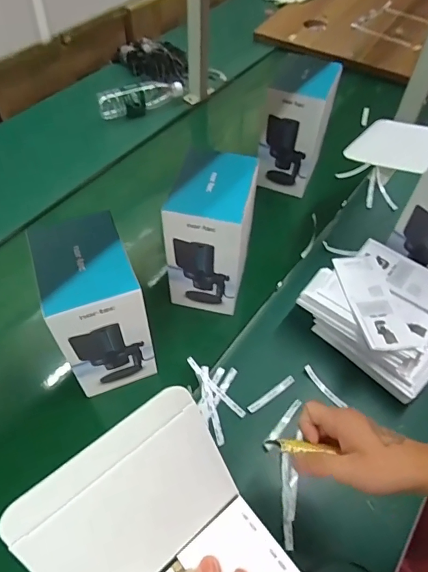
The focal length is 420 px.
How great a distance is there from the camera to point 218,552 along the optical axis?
34.6 centimetres

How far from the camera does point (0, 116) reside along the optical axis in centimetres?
115.6

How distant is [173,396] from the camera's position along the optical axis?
0.999ft

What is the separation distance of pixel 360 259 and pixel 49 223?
883 millimetres

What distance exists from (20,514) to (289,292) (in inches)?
21.06

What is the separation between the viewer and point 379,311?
2.161 feet

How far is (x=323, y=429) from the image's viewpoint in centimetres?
42.8

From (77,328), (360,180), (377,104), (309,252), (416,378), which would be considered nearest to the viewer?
(77,328)

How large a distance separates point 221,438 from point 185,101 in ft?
3.01

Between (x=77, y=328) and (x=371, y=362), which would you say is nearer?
(x=77, y=328)

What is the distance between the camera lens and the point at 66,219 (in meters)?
1.25

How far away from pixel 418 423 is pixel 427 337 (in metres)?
0.14

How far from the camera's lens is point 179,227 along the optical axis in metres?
0.60

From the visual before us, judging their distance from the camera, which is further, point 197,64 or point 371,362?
point 197,64

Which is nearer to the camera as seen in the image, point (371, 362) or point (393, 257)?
point (371, 362)

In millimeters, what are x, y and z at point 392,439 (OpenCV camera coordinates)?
(168, 145, 397)

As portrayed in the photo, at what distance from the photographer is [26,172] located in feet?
3.68

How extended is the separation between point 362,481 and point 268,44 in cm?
138.6

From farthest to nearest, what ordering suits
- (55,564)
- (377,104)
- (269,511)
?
(377,104), (269,511), (55,564)

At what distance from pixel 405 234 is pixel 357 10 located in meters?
1.15

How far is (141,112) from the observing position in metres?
1.12

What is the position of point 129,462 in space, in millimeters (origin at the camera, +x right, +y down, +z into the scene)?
(-60, 125, 299)

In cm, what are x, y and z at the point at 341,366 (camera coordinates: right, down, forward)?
(21.2, 13.3, 69.8)
